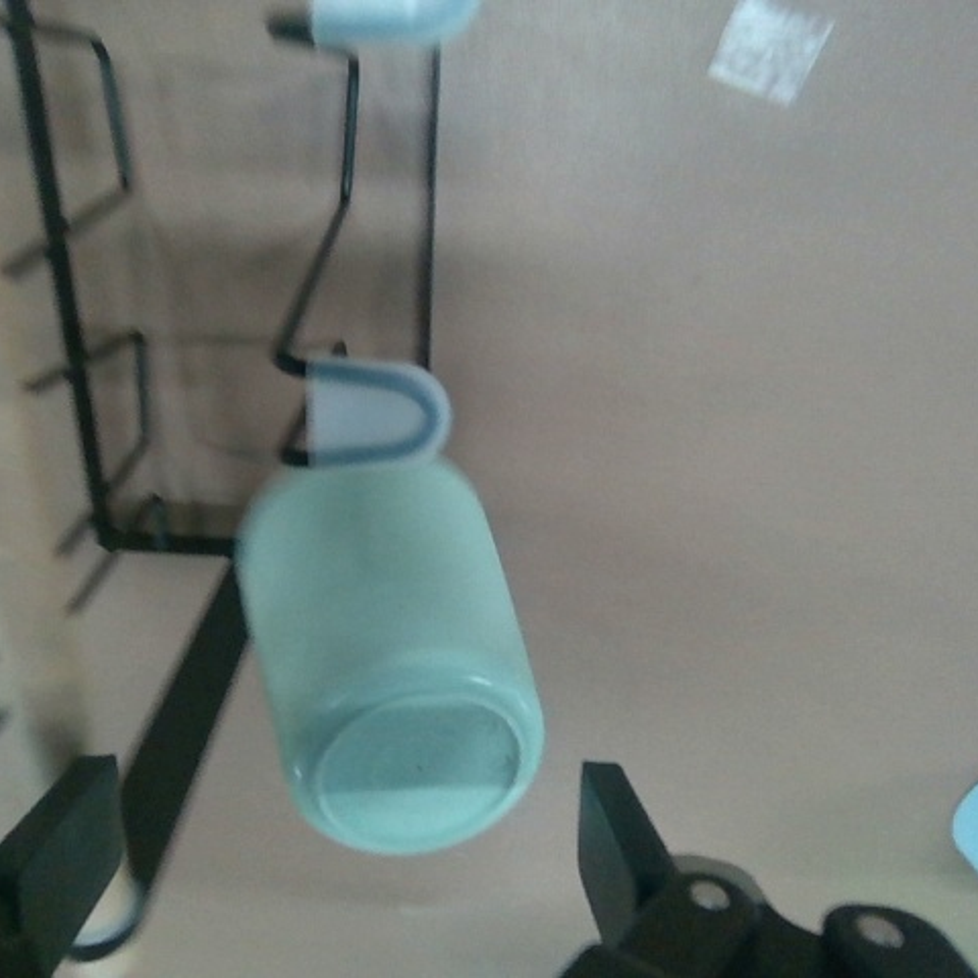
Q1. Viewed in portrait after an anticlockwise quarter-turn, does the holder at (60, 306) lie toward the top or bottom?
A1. Bottom

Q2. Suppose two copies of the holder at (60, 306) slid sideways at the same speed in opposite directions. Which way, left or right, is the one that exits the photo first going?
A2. Left

